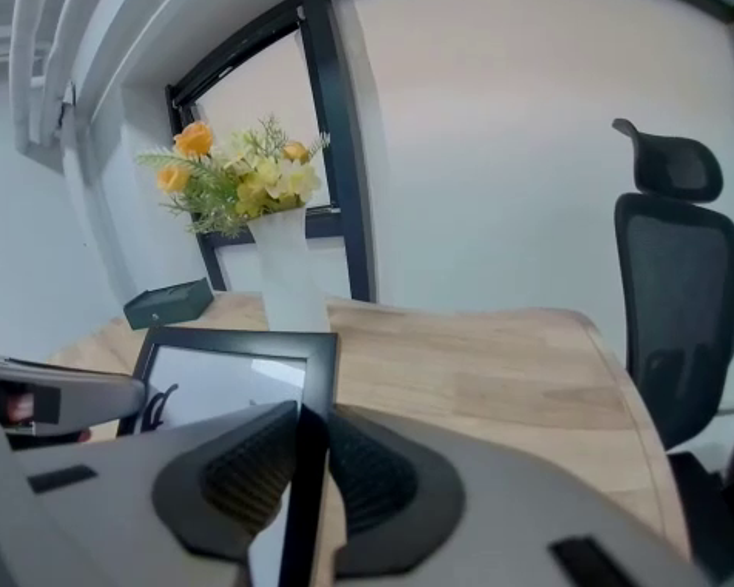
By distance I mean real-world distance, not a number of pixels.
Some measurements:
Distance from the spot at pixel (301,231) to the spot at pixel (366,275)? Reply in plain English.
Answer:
Estimated: 0.541 m.
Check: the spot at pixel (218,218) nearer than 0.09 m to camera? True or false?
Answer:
false
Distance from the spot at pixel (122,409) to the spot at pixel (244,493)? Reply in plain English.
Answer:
About 0.098 m, straight-line.
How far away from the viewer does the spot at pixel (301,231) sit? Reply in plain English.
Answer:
I'd estimate 0.272 m.
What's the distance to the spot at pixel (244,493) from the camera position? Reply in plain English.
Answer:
I'd estimate 0.058 m.
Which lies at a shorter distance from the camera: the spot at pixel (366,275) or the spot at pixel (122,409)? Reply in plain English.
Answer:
The spot at pixel (122,409), I think.
